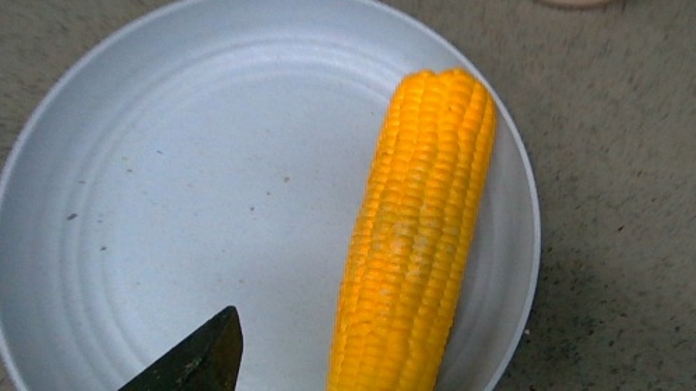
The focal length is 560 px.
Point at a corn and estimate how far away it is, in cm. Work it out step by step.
Pixel: (414, 231)
Endpoints: (349, 245), (463, 272)
Apparent size = sqrt((463 - 349)**2 + (272 - 245)**2) = 117 px
True size ~ 4.5 cm
Distance = focal length * true size / apparent size = 560 * 4.5 / 117 = 21.5 cm
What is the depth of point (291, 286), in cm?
24.5
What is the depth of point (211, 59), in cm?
26.5
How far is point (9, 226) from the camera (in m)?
0.223
